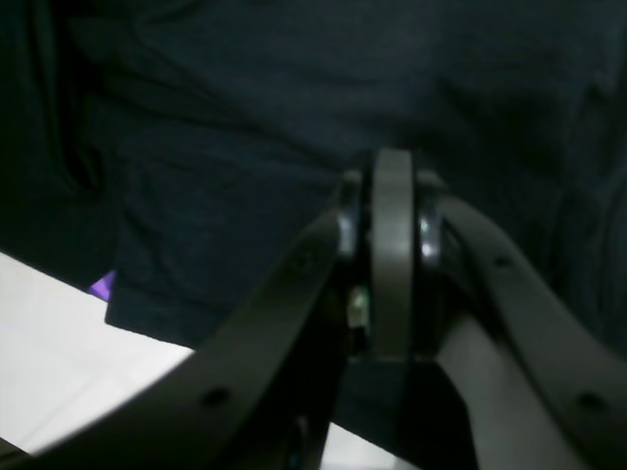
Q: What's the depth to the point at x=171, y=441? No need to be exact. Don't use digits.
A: Fifty-three millimetres.
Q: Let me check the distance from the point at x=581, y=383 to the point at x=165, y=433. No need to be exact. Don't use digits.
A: Forty-eight millimetres.
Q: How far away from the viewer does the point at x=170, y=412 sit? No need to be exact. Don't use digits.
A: Fifty-seven millimetres.
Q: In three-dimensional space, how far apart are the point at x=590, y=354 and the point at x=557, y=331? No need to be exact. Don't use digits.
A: Six millimetres.
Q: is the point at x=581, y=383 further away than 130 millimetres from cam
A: No.
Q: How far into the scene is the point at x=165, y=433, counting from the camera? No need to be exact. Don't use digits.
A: Fifty-four millimetres.
